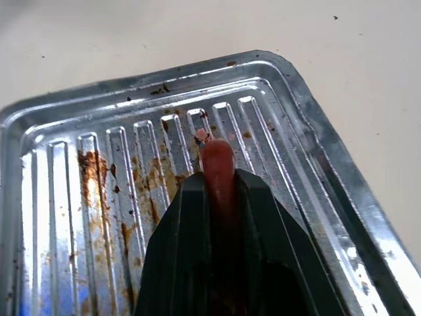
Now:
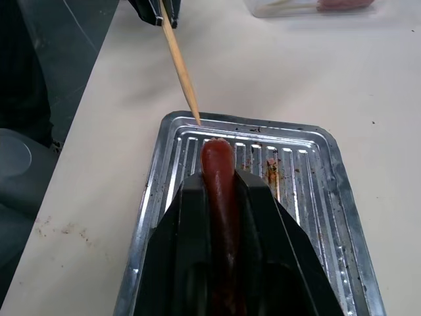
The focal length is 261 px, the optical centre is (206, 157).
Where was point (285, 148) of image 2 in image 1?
[218, 103]
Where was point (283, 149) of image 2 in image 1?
[214, 106]
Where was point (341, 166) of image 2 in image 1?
[314, 105]
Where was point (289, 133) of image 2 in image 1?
[216, 77]
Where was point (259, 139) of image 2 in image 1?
[172, 103]
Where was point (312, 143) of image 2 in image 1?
[258, 79]
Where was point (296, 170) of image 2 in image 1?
[245, 135]
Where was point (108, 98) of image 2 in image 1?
out of view
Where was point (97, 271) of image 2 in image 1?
out of view
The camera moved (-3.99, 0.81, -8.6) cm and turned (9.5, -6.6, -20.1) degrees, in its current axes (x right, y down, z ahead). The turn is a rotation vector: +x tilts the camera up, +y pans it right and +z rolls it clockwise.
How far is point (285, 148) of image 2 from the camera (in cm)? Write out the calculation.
In image 1: (218, 103)
Lens distortion: small
Corrected for the turn = (218, 103) rotated by (-9.5, 6.6, 20.1) degrees = (258, 158)
Shift in x = 258 - 285 = -27 px
Pixels from centre = 258 - 206 = 52 px
Depth = (focal length * move right - pixels from centre * move ahead) / shift = (261 * (-3.99) - 52 * (-8.6)) / (-27) = (-1041.39 - (-447.2)) / (-27) = -594.19 / (-27) = 22.0 cm
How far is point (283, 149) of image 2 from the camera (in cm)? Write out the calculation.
In image 1: (214, 106)
Lens distortion: small
Corrected for the turn = (214, 106) rotated by (-9.5, 6.6, 20.1) degrees = (253, 160)
Shift in x = 253 - 283 = -30 px
Pixels from centre = 253 - 206 = 47 px
Depth = (focal length * move right - pixels from centre * move ahead) / shift = (261 * (-3.99) - 47 * (-8.6)) / (-30) = (-1041.39 - (-404.2)) / (-30) = -637.19 / (-30) = 21.2 cm
